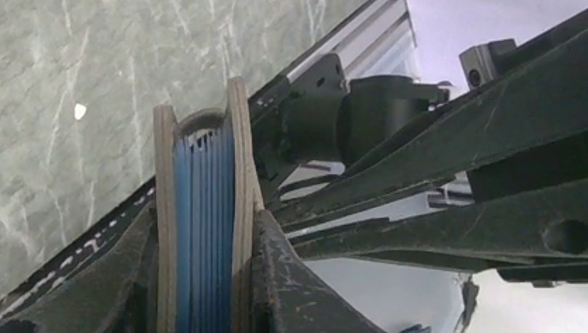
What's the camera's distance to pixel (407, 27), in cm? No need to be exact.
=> Roughly 78 cm from the viewpoint.
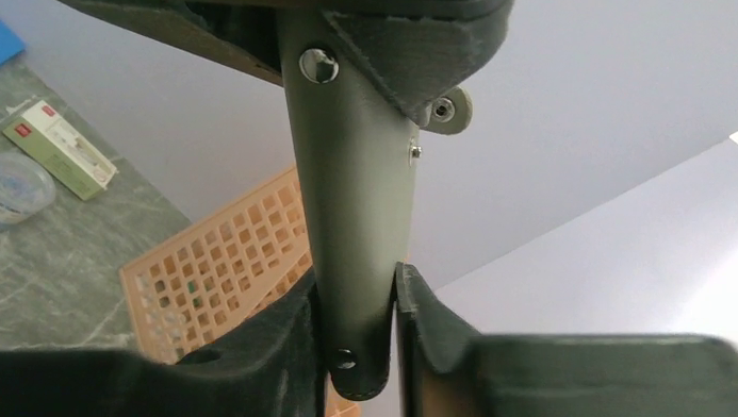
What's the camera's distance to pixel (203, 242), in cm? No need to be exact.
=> Roughly 54 cm from the viewpoint.
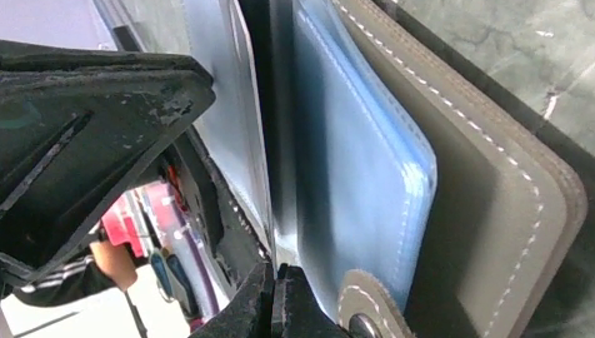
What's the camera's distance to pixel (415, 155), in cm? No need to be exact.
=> Roughly 8 cm from the viewpoint.
